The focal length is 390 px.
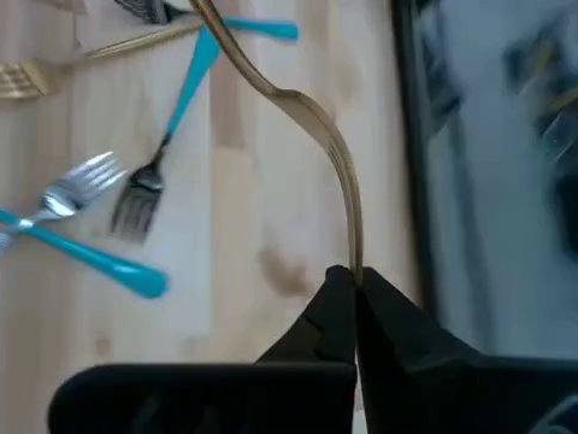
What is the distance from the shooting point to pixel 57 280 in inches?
10.08

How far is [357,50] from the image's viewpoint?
1.412 feet

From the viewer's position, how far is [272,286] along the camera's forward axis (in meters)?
0.331

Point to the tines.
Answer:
(351, 258)

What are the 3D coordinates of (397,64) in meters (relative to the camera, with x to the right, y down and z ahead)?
(0.130, -0.181, 0.460)

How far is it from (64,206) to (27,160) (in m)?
0.036

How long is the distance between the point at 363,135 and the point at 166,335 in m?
0.270

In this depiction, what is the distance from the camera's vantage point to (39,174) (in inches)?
10.26

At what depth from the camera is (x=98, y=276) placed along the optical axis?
26.8 centimetres

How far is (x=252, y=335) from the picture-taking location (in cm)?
31.5

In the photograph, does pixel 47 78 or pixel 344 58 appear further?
pixel 344 58

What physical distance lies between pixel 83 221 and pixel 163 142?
0.080 m

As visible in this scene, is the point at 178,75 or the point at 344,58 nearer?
the point at 178,75

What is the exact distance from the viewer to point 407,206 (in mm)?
428

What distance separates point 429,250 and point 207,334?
0.818 feet

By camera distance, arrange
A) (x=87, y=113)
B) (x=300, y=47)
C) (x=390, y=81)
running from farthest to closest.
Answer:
(x=390, y=81)
(x=300, y=47)
(x=87, y=113)

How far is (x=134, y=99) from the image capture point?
300mm

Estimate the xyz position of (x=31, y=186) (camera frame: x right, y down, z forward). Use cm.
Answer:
(-16.3, -1.9, 25.8)
